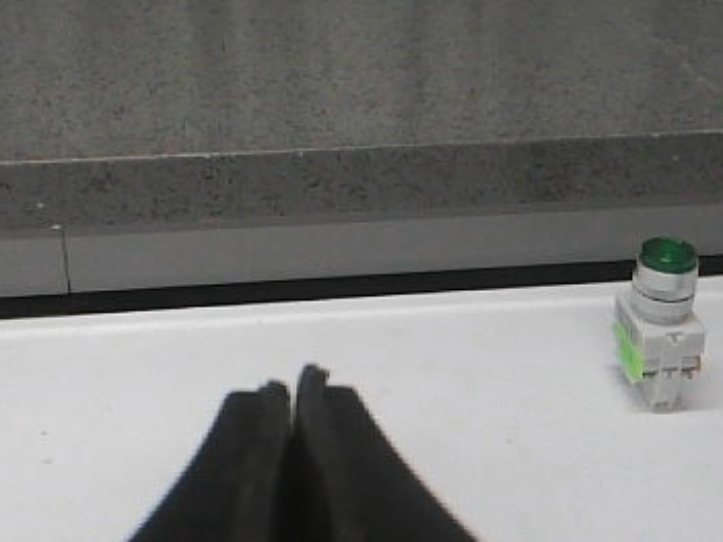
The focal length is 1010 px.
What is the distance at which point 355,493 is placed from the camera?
0.094 meters

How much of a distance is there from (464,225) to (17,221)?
0.243 metres

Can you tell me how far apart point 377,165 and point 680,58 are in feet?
0.747

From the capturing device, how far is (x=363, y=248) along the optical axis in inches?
22.47

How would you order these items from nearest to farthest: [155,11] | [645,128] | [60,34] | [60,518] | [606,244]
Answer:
[60,518], [645,128], [606,244], [60,34], [155,11]

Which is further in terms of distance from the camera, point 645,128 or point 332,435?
point 645,128

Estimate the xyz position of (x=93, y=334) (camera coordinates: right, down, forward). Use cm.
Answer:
(-14.4, 3.5, 53.8)

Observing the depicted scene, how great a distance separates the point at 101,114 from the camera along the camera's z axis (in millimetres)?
553

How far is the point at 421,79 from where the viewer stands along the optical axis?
0.604 meters

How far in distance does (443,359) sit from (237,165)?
146mm

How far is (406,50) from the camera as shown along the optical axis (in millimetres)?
646

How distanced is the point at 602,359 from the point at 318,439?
447 mm

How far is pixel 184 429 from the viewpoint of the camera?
479 millimetres

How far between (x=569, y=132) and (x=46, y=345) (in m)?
0.299

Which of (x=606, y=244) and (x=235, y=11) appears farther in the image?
(x=235, y=11)

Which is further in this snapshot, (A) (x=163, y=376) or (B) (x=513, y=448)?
(A) (x=163, y=376)

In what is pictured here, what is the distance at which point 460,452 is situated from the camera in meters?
0.472

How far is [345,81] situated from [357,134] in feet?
0.256

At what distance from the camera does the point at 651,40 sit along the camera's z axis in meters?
0.664

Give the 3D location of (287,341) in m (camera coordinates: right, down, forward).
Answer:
(-0.040, 0.037, 0.541)

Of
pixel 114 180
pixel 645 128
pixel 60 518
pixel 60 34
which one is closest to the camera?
pixel 60 518

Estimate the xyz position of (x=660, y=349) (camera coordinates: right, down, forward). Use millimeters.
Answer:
(136, 35, 479)

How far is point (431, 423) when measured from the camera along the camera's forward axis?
489mm
